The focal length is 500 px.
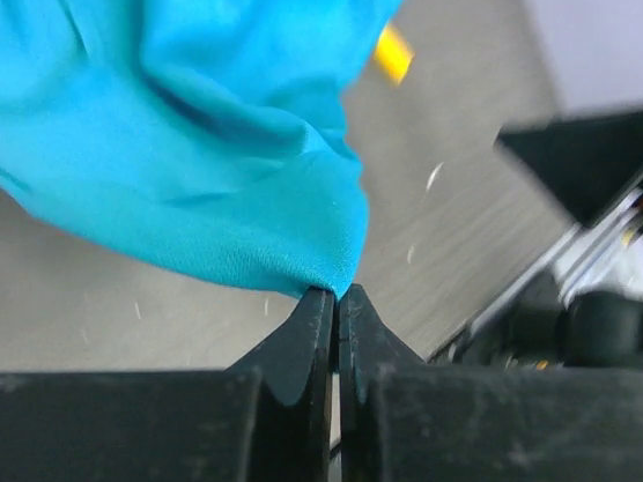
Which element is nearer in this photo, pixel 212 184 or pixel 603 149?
pixel 603 149

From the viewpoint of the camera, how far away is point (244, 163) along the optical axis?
34.2 centimetres

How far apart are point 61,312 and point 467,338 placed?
0.369 m

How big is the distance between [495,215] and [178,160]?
1.185 feet

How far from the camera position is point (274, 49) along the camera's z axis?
0.382 meters

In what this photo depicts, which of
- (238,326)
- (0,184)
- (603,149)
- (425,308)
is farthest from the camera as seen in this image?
(425,308)

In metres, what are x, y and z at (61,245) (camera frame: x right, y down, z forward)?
(-0.159, 0.003, 0.313)

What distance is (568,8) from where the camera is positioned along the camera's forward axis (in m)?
0.620

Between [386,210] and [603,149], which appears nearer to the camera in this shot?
[603,149]

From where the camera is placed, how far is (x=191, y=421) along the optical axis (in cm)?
3.3

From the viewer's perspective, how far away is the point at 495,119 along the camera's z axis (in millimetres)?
559

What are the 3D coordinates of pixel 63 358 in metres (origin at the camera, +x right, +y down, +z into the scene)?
(-0.156, 0.071, 0.309)

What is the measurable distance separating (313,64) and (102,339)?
0.836ft

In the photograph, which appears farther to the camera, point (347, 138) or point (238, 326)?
point (347, 138)

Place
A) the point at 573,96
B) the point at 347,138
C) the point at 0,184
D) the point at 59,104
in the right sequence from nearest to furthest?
the point at 0,184 < the point at 59,104 < the point at 347,138 < the point at 573,96

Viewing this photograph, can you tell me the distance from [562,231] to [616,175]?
15.74 inches

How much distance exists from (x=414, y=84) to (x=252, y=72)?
190 mm

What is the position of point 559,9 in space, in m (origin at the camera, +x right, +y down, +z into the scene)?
(0.311, -0.302, 0.628)

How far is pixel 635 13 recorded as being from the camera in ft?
1.873

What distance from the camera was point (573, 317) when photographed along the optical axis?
45.7cm

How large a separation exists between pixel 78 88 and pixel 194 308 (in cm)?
16.0

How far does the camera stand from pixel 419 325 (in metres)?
0.471

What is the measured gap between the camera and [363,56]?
43.4 cm
